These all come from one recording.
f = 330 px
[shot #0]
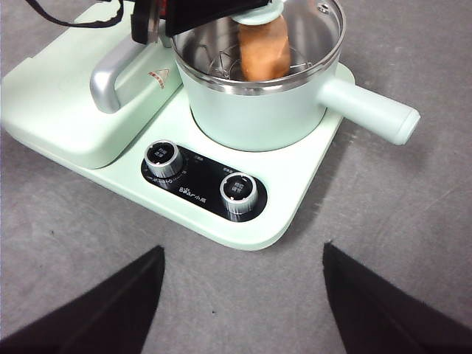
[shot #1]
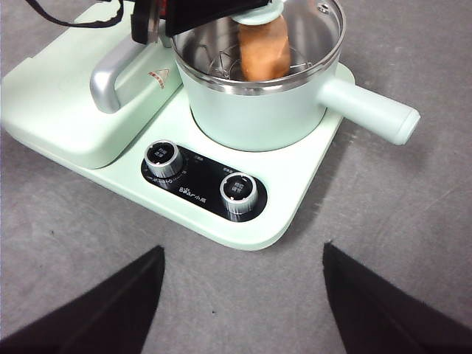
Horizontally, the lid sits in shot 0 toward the right.
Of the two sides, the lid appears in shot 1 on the right.
